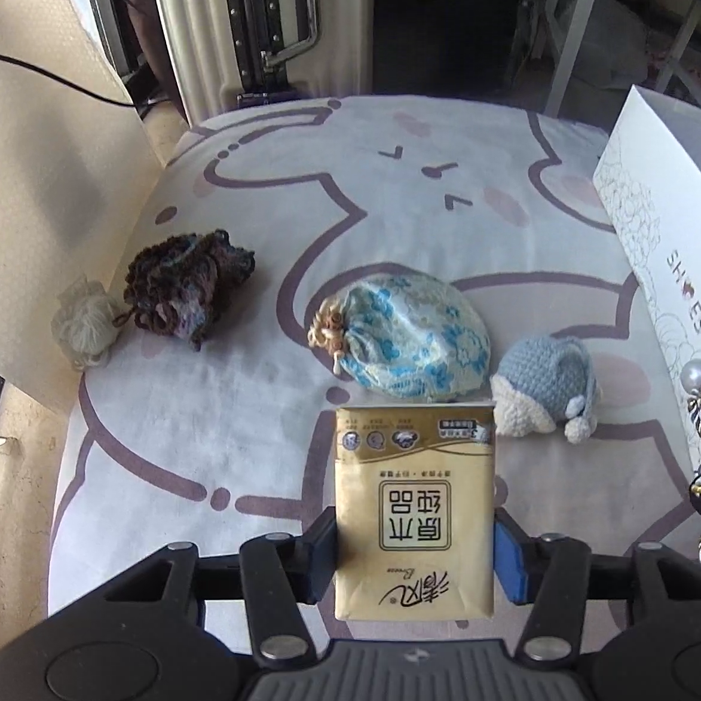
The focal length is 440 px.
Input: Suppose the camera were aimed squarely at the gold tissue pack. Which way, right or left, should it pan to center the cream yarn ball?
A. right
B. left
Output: B
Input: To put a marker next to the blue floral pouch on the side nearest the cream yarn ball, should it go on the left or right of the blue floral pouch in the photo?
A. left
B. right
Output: A
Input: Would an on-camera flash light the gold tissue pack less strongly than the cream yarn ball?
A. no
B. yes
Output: A
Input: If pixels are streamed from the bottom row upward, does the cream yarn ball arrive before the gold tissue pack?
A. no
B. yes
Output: A
